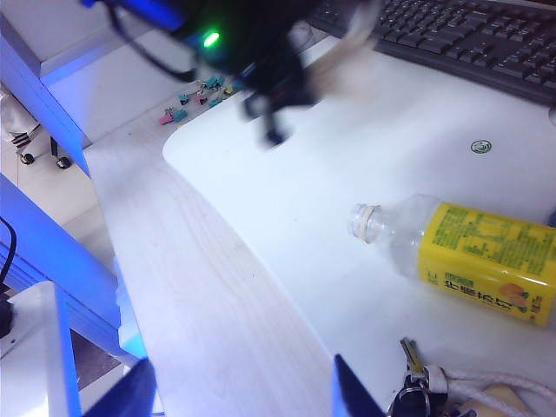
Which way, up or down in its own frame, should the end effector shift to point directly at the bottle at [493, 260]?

Down.

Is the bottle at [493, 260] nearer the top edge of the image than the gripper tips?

Yes.

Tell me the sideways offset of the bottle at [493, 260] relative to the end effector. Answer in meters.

Right by 0.139 meters.

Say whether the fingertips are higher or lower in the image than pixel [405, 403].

Higher.

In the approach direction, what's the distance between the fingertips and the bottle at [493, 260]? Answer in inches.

Approx. 5.4 inches.

